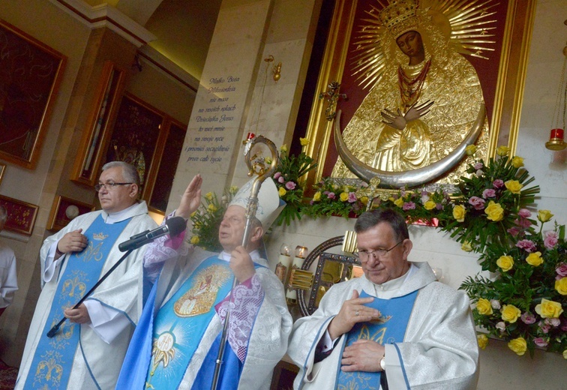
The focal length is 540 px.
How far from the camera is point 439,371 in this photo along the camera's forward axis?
2.23 metres

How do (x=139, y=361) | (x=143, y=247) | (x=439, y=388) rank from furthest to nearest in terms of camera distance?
(x=143, y=247)
(x=139, y=361)
(x=439, y=388)

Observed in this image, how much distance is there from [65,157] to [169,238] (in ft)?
16.9

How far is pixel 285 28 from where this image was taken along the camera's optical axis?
651cm

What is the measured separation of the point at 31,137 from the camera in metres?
7.52

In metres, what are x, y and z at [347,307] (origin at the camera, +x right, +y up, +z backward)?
(0.29, -0.52, -2.48)

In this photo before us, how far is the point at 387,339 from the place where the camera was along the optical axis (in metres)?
2.58

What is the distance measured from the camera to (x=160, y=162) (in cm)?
976

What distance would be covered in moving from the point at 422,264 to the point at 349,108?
10.8 ft

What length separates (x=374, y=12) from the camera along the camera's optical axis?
611cm

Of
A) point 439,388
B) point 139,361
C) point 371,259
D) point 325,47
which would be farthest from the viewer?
point 325,47

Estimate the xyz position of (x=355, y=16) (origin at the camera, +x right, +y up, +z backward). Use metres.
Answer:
(0.83, 2.07, -6.24)

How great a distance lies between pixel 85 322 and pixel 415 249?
2.66 meters

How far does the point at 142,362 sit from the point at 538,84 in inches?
152

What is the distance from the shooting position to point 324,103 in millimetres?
6031

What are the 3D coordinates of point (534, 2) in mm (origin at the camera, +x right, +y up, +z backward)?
(2306, 1768, -4965)

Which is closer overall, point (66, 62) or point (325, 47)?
point (325, 47)

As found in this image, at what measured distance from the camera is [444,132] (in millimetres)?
5105

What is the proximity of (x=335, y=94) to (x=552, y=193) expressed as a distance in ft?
8.29

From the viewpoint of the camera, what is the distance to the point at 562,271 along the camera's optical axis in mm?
3430

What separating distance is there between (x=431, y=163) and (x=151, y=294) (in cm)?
292

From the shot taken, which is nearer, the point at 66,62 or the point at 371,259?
the point at 371,259

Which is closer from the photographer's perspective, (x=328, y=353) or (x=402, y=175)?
(x=328, y=353)
